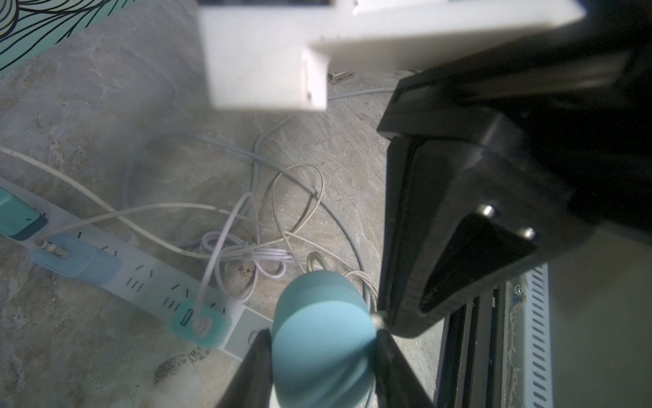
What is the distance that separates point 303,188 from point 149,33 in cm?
39.3

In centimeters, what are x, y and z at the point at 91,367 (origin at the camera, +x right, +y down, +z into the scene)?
(-22.5, 14.5, 22.2)

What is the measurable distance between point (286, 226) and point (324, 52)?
27.4cm

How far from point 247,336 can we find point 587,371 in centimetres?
45.3

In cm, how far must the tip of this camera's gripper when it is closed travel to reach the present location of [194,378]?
22.0

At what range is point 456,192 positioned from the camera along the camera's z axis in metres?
0.068

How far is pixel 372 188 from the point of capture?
368 mm

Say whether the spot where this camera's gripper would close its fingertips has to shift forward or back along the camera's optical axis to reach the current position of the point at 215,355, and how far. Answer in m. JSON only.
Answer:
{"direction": "forward", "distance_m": 0.148}

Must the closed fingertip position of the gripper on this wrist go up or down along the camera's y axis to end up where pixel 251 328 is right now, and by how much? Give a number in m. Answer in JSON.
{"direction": "down", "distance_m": 0.064}

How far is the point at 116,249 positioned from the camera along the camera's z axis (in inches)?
9.40

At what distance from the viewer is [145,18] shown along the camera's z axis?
42.3cm

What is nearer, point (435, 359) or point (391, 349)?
point (391, 349)

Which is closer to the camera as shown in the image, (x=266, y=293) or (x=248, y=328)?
(x=248, y=328)

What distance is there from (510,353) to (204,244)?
1.370 feet

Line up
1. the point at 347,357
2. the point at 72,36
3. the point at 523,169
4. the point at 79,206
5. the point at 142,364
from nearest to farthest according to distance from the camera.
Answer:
the point at 523,169 → the point at 347,357 → the point at 142,364 → the point at 79,206 → the point at 72,36

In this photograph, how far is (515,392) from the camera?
280 millimetres

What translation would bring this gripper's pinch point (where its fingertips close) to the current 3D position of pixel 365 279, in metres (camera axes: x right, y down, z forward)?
(0.059, 0.039, 0.209)

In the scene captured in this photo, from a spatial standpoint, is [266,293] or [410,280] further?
[266,293]

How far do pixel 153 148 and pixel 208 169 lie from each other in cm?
8.1

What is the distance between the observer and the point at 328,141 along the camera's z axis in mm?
389

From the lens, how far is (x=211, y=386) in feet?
0.764

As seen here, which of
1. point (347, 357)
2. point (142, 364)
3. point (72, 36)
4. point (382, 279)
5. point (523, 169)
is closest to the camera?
point (523, 169)

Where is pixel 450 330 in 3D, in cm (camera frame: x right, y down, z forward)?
(17.0, 15.1, 30.2)

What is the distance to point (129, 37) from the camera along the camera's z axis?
39.7 cm

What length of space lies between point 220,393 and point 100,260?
0.545 feet

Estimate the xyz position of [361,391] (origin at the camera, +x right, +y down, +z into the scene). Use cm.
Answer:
(1.5, 6.4, 8.6)

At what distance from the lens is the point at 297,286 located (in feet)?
0.305
